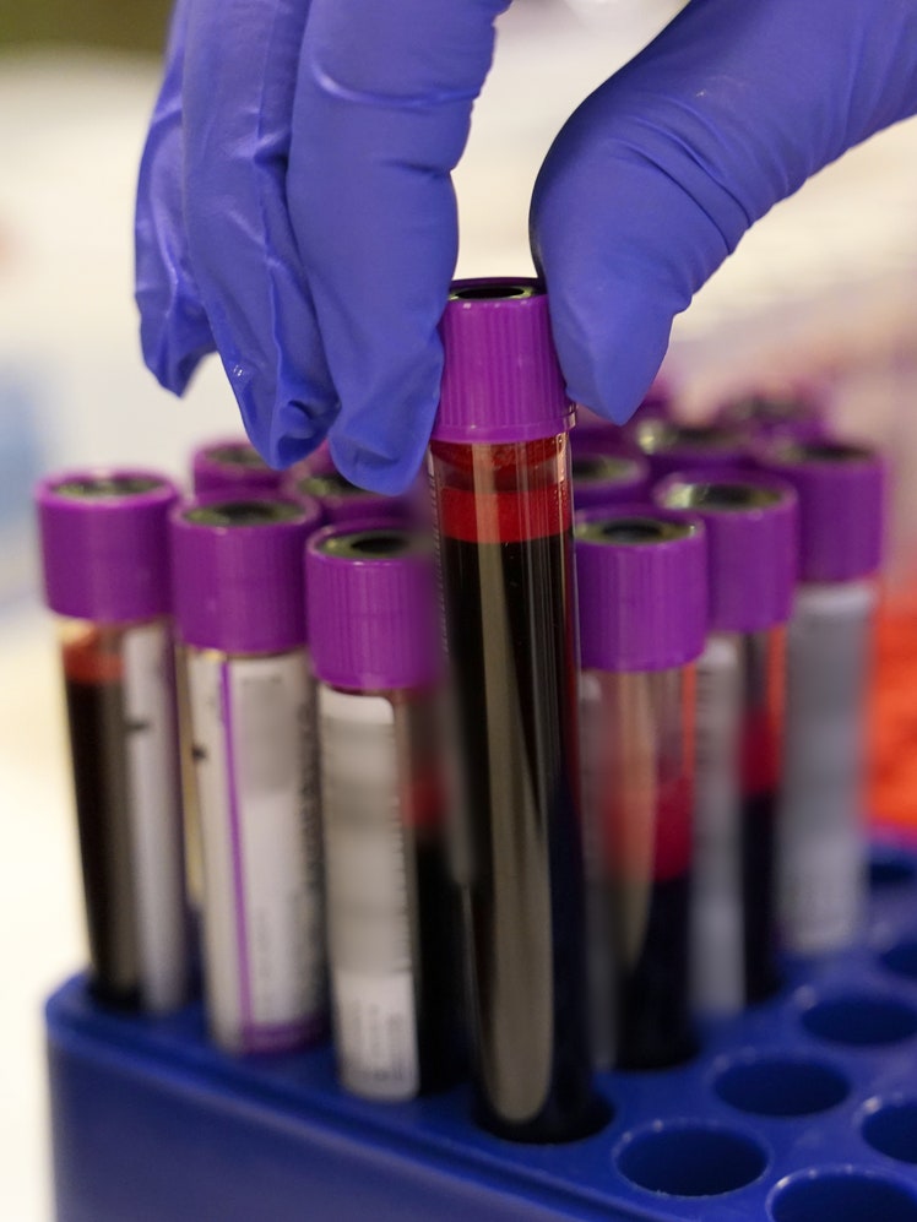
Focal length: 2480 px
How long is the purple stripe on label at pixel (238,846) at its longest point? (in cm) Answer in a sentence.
Physically, the purple stripe on label at pixel (238,846) is about 4.4 centimetres in length.
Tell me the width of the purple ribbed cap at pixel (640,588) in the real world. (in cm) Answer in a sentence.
In reality, the purple ribbed cap at pixel (640,588) is 1.4 centimetres wide.
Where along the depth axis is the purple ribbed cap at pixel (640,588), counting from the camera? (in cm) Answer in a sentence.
The purple ribbed cap at pixel (640,588) lies at roughly 27.1 centimetres from the camera.
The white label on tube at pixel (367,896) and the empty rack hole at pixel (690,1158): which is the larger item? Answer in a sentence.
Of the white label on tube at pixel (367,896) and the empty rack hole at pixel (690,1158), the object with the longer maximum extent is the white label on tube.
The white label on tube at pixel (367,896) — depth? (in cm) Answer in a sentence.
From the lens, the white label on tube at pixel (367,896) is about 27.8 centimetres away.
